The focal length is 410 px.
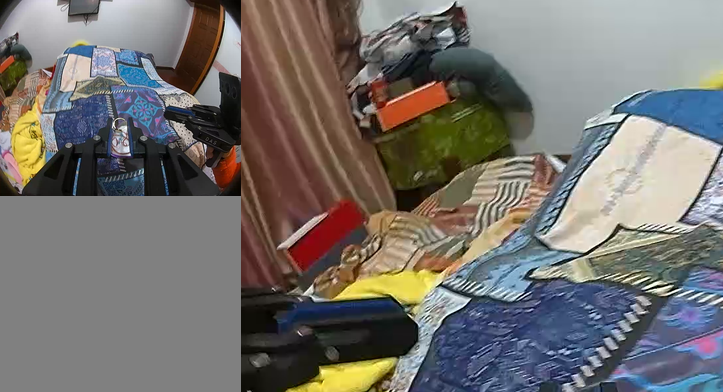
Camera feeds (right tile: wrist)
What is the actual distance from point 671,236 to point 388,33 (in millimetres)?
1619

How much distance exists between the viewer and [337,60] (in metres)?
1.980

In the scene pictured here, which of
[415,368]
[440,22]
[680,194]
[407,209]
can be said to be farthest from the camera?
[407,209]

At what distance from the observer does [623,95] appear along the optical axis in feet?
4.879

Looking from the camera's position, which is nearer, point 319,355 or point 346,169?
point 319,355

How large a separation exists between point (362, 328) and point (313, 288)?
33.49 inches

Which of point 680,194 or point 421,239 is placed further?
point 421,239

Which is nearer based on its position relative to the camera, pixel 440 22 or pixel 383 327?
pixel 383 327

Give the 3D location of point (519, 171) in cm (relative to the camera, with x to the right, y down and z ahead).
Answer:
(10.1, -6.7, 111.4)

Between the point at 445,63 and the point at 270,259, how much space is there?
1.109m

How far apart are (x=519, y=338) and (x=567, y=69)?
1.464 metres

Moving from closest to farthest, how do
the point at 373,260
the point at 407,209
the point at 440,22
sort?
the point at 373,260, the point at 440,22, the point at 407,209

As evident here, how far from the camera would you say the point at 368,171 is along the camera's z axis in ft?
6.223

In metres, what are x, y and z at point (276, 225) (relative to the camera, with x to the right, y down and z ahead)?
(-0.944, 0.076, 1.699)

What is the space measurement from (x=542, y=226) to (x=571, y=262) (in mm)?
131

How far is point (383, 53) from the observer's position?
172.6cm

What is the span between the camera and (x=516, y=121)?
189.8 cm

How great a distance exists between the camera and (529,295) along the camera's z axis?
384 mm

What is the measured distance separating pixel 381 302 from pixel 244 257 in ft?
5.593

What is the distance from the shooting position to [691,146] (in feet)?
1.913

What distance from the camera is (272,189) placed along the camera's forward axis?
1707 millimetres

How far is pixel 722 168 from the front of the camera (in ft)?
1.767

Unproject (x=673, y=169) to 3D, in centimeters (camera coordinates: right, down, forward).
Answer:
(28.2, -4.9, 56.6)
